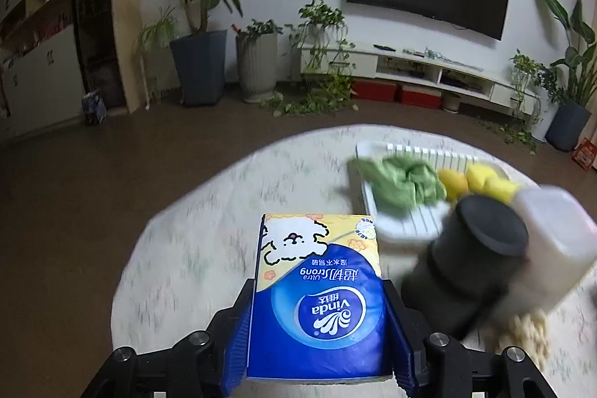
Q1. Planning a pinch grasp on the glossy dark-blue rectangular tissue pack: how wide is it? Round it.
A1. approximately 0.05 metres

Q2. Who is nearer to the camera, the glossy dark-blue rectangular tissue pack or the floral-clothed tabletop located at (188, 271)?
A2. the glossy dark-blue rectangular tissue pack

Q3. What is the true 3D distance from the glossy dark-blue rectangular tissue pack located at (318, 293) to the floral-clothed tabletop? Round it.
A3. approximately 0.20 metres

